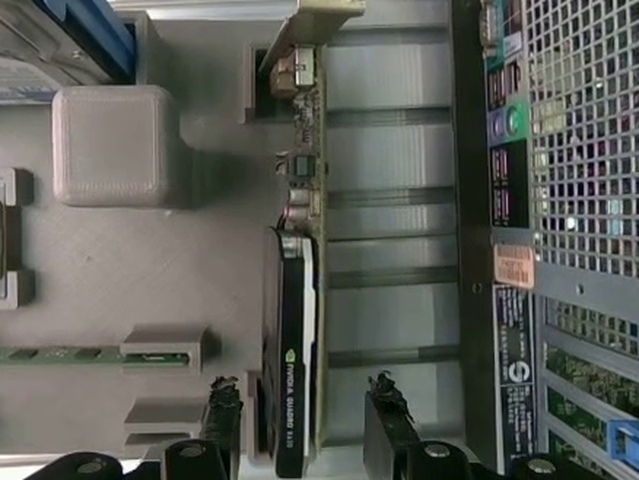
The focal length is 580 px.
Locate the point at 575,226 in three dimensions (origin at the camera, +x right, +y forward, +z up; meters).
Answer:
(0.088, 0.205, 0.005)

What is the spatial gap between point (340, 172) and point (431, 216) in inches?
1.97

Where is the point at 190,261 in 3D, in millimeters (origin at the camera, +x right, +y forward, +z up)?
(-63, 274, -11)

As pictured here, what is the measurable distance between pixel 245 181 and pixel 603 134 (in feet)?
0.500

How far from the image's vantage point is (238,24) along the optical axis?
0.890 ft

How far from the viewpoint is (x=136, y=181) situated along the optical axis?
13.3 cm

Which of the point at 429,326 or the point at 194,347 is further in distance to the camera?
the point at 429,326

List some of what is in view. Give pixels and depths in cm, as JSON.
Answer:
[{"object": "bracket", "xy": [307, 6], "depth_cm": 15.5}]

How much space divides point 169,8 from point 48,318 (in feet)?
0.532

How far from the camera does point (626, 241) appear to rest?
0.587 feet

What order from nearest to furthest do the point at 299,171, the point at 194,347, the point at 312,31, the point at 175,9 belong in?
the point at 312,31
the point at 299,171
the point at 194,347
the point at 175,9

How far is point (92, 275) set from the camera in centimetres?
26.9

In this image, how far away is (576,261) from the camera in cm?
20.6

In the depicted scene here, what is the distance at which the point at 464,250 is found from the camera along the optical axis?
277 mm

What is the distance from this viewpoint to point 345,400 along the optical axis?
0.291m

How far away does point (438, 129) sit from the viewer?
289 millimetres

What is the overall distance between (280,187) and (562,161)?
4.88 inches

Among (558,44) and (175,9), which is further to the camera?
(175,9)
